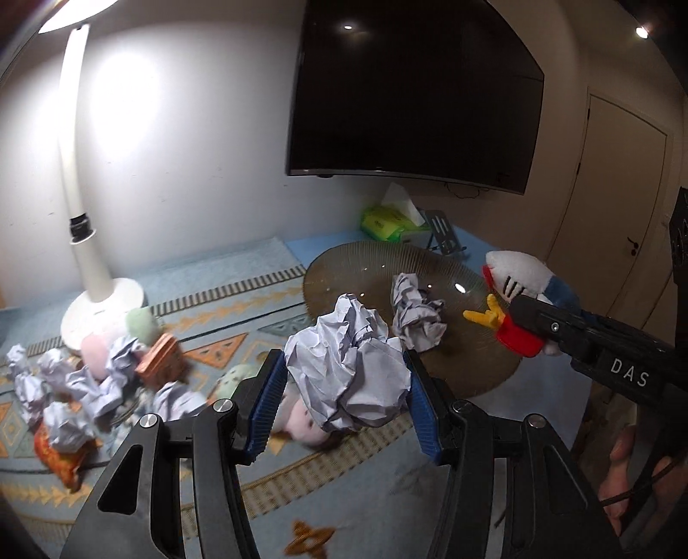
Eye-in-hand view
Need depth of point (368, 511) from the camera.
6.0 inches
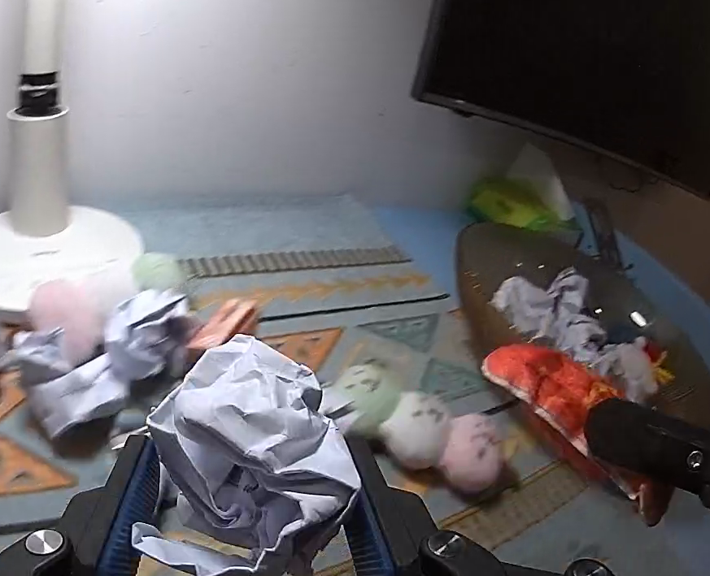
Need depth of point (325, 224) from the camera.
20.2 inches
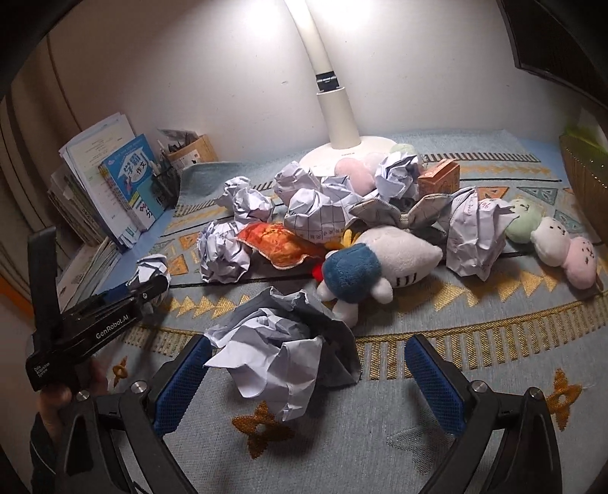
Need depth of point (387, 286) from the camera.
5.4 inches
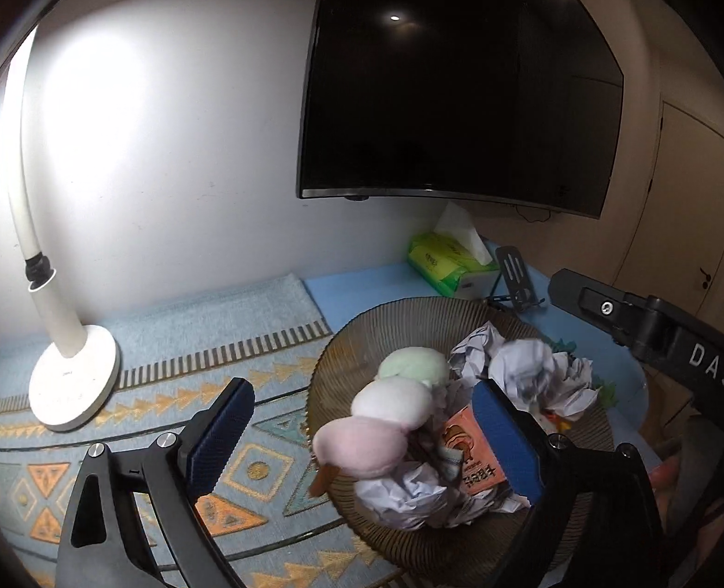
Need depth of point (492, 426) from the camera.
3.5 inches
